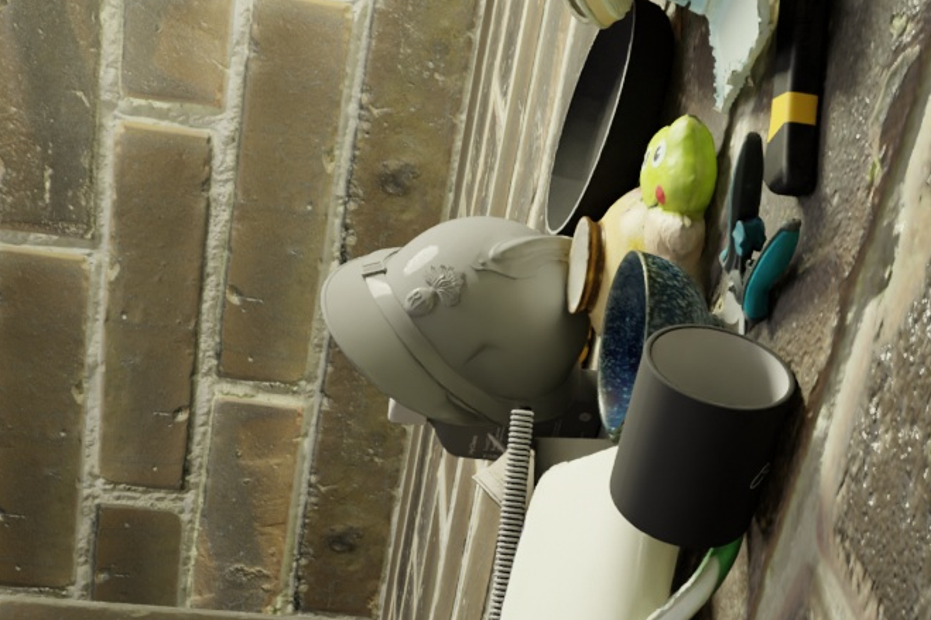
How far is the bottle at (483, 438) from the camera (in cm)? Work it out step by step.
Endpoints: (389, 418), (596, 382)
Actual size ≈ 17.7 cm
Apparent size = √((596 - 389)² + (418 - 382)²) = 210 px
Focal length ≈ 1300 px
Depth = focal length × actual size / apparent size = 1300 × 17.7 / 210 = 109.6 cm
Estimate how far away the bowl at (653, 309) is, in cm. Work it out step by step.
Endpoints: (705, 300), (600, 415)
Actual size ≈ 9.5 cm
Apparent size = √((705 - 600)² + (415 - 300)²) = 156 px
Depth = focal length × actual size / apparent size = 1300 × 9.5 / 156 = 79.2 cm
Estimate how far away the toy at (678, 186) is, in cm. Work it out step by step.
Endpoints: (692, 115), (667, 259)
Actual size ≈ 9.6 cm
Apparent size = √((692 - 667)² + (259 - 115)²) = 146 px
Depth = focal length × actual size / apparent size = 1300 × 9.6 / 146 = 85.5 cm
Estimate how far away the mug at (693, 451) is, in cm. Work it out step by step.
Endpoints: (735, 333), (670, 544)
Actual size ≈ 11.7 cm
Apparent size = √((735 - 670)² + (544 - 333)²) = 221 px
Depth = focal length × actual size / apparent size = 1300 × 11.7 / 221 = 68.8 cm
